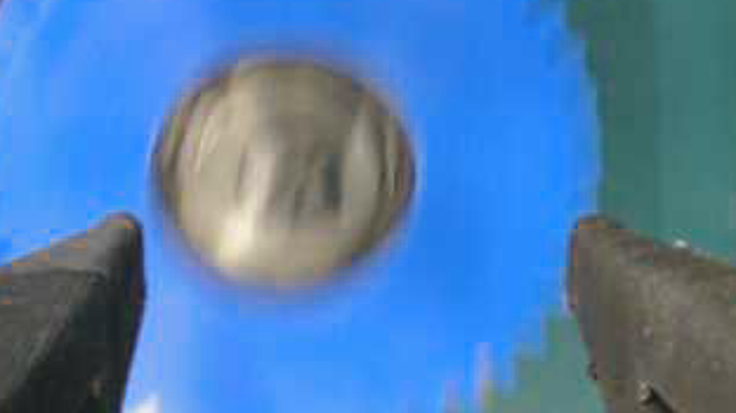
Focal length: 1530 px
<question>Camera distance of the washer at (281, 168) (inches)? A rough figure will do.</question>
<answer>7</answer>
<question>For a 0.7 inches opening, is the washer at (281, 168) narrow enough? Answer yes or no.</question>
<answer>no</answer>
